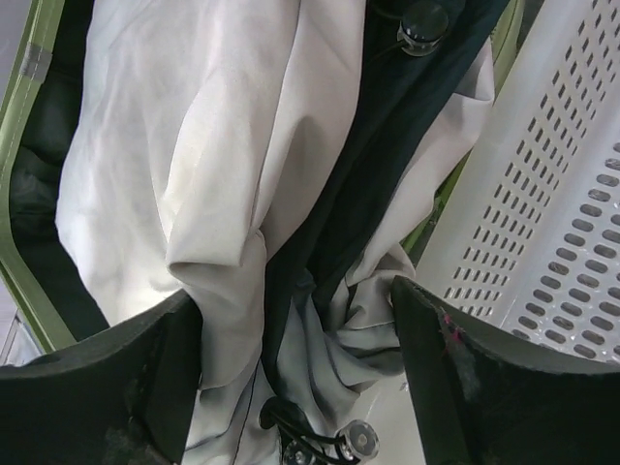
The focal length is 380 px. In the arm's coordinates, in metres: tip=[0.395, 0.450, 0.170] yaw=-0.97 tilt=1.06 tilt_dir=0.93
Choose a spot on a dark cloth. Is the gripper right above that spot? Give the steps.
Dark cloth: at (405, 91)
Spot straight below the gripper: (303, 286)
Gap right in the image ≈ 0.046 m
Gap up in the image ≈ 0.064 m
Image right, in the arm's axes = (cos(yaw), sin(yaw)) = (cos(-0.97), sin(-0.97)) = (0.565, -0.825)
Image up, in the arm's axes = (-sin(yaw), cos(yaw)) = (0.825, 0.565)
Move = gap right × image right + gap up × image up = 0.046 × (0.565, -0.825) + 0.064 × (0.825, 0.565) = (0.079, -0.002) m
Target = tip + move = (0.395, 0.450) + (0.079, -0.002) = (0.474, 0.448) m
Distance to move = √(0.079² + (-0.002)²) = 0.079 m
Lined up (within 0.02 m)? 0.079 ≥ 0.02, so no
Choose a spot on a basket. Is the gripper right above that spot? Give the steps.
Basket: at (524, 246)
Spot straight below the gripper: (303, 286)
Gap right in the image ≈ 0.077 m
Gap up in the image ≈ 0.020 m
Image right, in the arm's axes = (cos(yaw), sin(yaw)) = (cos(-0.97), sin(-0.97)) = (0.565, -0.825)
Image up, in the arm's axes = (-sin(yaw), cos(yaw)) = (0.825, 0.565)
Move = gap right × image right + gap up × image up = 0.077 × (0.565, -0.825) + 0.020 × (0.825, 0.565) = (0.060, -0.052) m
Target = tip + move = (0.395, 0.450) + (0.060, -0.052) = (0.455, 0.398) m
Distance to move = √(0.060² + (-0.052)²) = 0.079 m
Lined up (within 0.02 m)? 0.079 ≥ 0.02, so no
